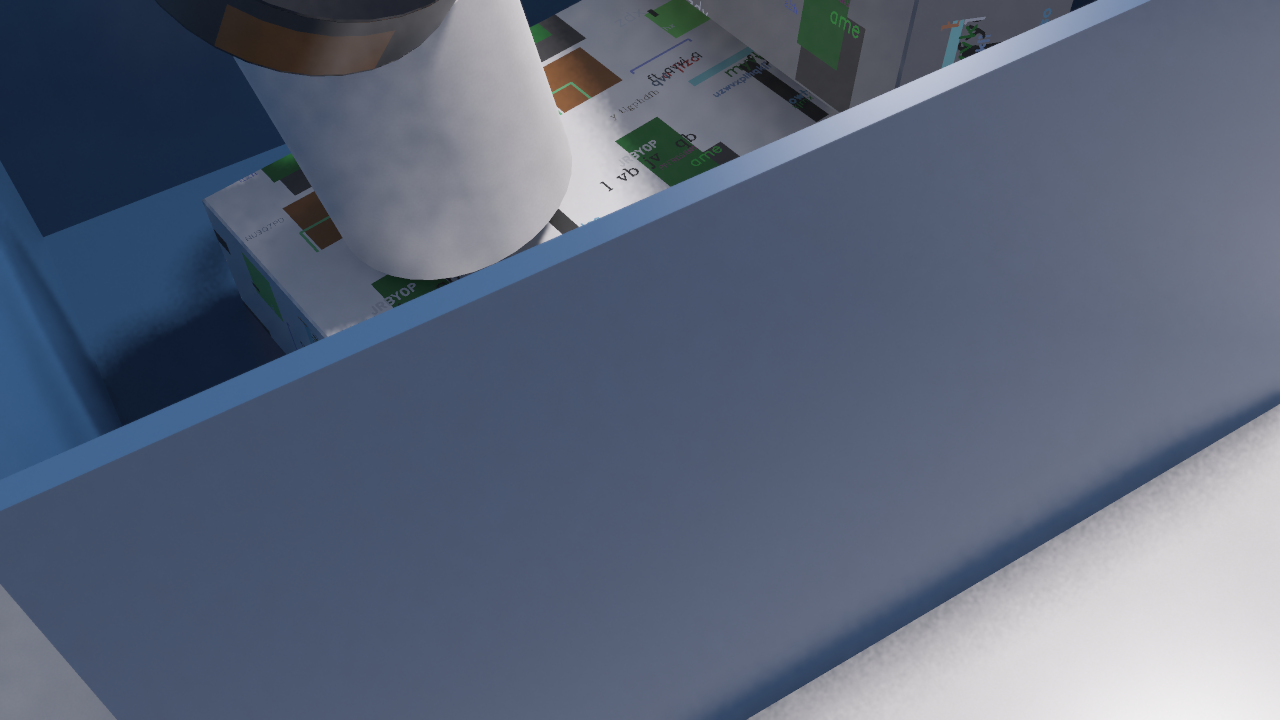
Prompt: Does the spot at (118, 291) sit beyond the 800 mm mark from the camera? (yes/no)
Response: No

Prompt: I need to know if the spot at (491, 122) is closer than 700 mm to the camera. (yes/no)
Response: Yes

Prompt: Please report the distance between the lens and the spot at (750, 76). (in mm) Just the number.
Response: 456

